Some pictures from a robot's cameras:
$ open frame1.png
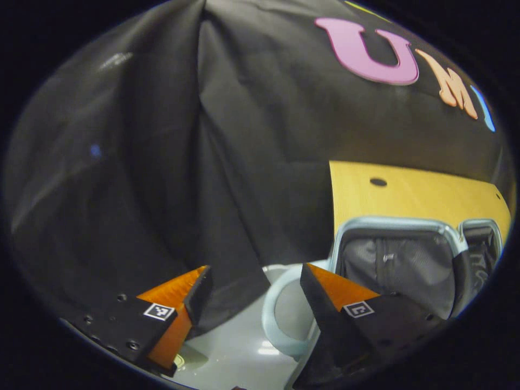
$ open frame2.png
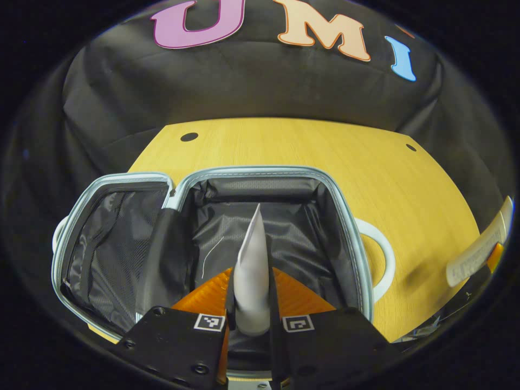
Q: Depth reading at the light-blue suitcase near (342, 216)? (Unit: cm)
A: 20
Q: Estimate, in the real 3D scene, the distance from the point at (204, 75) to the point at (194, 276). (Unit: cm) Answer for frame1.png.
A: 57
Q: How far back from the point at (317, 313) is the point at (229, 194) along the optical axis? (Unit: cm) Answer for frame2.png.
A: 19
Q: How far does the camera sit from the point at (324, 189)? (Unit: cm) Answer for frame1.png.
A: 56
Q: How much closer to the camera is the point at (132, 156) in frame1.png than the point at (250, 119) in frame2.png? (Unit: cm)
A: 18
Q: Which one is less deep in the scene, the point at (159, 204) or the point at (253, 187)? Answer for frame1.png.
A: point at (159, 204)
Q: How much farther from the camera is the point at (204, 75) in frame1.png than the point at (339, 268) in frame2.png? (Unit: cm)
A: 21
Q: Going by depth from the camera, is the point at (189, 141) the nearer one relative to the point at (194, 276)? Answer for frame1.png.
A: no
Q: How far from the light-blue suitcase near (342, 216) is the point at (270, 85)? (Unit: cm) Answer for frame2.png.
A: 50
